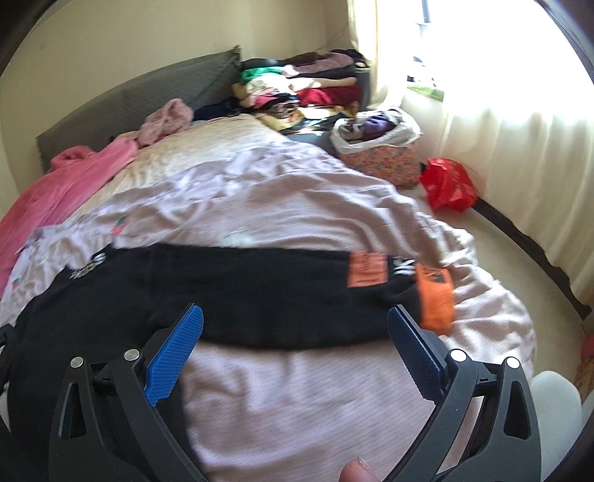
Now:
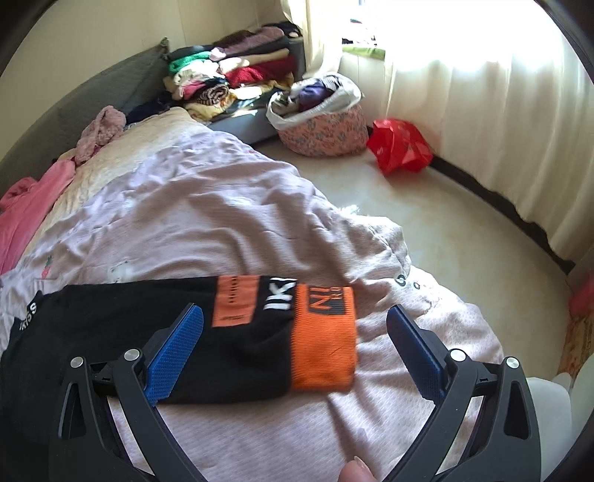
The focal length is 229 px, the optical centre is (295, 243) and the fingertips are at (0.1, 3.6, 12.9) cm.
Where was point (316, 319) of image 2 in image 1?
[429, 284]
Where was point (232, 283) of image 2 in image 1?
[363, 257]
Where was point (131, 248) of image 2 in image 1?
[248, 221]
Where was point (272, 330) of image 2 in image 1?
[404, 287]
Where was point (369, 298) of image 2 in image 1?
[457, 276]
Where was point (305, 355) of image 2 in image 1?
[427, 304]
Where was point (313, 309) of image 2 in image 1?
[427, 278]
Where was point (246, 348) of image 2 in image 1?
[386, 298]
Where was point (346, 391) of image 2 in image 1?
[449, 332]
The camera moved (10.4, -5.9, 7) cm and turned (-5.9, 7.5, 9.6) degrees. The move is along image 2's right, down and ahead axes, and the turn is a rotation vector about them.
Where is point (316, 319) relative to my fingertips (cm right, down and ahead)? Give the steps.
Match in image 1: (429, 284)
Lens distortion: large, but it mostly cancels out here
Corrected for the turn = (429, 284) rotated by (5.9, -7.5, -9.6) degrees = (393, 239)
Shift in y = 239 − 319 = -80 px
Pixels from centre = 239 − 243 = -4 px
Depth = (focal length × move down − pixels from centre × move ahead) ÷ shift = (229 × (-5.9) − (-4) × 7) ÷ (-80) = (-1351.1 − (-28)) ÷ (-80) = -1323.1 ÷ (-80) = 16.5 cm
Right of the camera ≈ 1.6 cm
Down from the camera ≈ 5.7 cm
From the fingertips = (right, down, depth) − fingertips = (1.6, 5.7, 16.5) − (0.1, 3.6, 12.9) = (1.5, 2.1, 3.6) cm
Between the fingers? no
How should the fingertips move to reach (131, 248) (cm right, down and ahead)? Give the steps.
Match in image 1: (248, 221)
Lens distortion: too large to triangulate
Depth ≈ 26.1 cm
Right of the camera ≈ -23.0 cm
Down from the camera ≈ 0.6 cm
From the fingertips = (right, down, depth) − fingertips = (-23.0, 0.6, 26.1) − (0.1, 3.6, 12.9) = (-23.1, -3.0, 13.2) cm
Between the fingers? no
